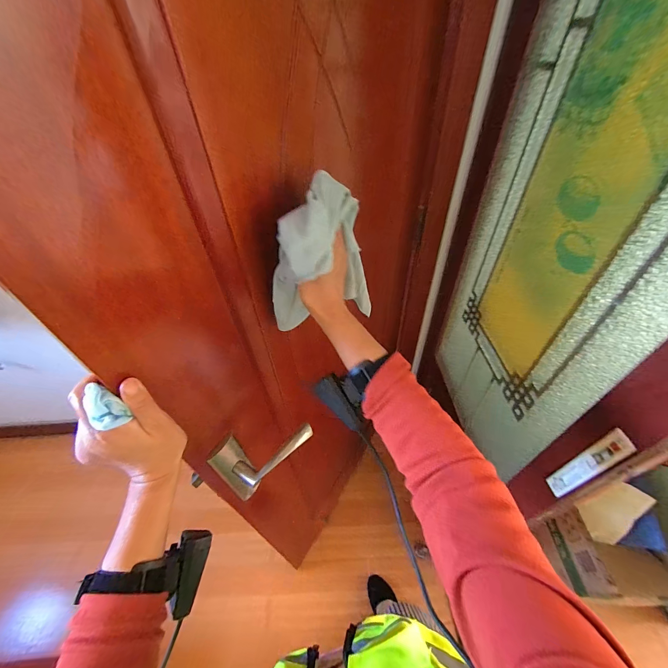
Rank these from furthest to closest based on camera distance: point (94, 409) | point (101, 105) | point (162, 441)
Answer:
point (162, 441) > point (94, 409) > point (101, 105)

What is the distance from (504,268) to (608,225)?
22.1cm

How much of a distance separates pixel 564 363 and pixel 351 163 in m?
0.62

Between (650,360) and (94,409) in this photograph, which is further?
(650,360)

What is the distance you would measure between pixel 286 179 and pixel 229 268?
0.13m

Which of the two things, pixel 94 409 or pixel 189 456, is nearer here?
pixel 94 409

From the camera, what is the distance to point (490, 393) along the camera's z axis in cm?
68.5

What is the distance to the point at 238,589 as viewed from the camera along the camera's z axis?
103.8 cm

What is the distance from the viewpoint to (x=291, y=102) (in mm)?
310

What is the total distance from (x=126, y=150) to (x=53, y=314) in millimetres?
124

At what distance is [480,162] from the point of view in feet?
2.29

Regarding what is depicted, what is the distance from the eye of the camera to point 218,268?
1.016ft

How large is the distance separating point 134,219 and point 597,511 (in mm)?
1430

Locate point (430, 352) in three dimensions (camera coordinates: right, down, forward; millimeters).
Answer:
(359, 68, 1091)

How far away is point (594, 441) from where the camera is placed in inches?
16.07

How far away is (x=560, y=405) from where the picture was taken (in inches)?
18.74

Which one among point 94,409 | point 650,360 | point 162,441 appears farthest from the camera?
point 650,360

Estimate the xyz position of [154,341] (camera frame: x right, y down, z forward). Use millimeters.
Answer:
(-166, 7, 270)

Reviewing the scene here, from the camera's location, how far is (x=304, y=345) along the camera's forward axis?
523mm

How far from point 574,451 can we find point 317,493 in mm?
862

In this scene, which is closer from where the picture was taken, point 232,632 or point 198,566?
point 198,566

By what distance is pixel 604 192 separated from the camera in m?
0.38

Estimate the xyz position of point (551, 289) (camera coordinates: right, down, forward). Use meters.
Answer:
(0.354, -0.072, 0.476)
